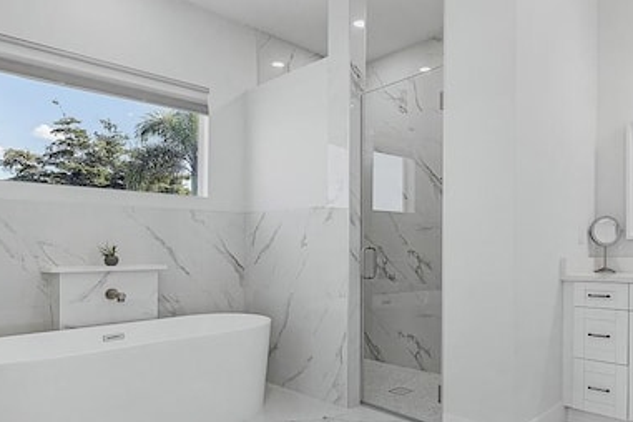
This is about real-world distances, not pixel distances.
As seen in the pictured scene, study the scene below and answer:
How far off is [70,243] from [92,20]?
1.44 m

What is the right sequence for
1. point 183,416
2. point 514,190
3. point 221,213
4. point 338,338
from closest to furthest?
point 514,190, point 183,416, point 338,338, point 221,213

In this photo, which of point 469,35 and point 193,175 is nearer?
point 469,35

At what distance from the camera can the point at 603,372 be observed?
229 cm

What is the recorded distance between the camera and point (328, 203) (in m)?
3.29

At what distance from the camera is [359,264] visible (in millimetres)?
3159

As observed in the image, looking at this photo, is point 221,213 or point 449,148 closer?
point 449,148

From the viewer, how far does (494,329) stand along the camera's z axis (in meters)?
2.20

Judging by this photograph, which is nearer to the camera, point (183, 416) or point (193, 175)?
point (183, 416)

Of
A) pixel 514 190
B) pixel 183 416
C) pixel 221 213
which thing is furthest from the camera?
pixel 221 213

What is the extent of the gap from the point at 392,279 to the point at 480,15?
6.16 ft

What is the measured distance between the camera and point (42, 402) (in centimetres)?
221

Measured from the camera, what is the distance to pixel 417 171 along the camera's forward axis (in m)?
3.44

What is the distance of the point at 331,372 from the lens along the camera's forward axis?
3116 millimetres

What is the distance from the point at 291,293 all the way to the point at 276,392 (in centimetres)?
72

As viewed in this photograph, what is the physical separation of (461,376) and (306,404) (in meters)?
1.18

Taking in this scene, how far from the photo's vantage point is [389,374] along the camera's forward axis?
3601 millimetres

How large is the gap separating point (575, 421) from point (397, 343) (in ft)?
4.73

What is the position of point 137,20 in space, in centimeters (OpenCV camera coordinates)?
(-117, -127, 370)

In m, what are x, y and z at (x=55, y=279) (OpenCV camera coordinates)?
(-1.51, 0.43, 3.14)

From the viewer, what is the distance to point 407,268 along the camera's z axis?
3432mm

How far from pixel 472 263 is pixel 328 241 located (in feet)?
3.85

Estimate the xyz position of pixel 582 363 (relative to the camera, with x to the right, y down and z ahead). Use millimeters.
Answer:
(1489, 850, 2389)
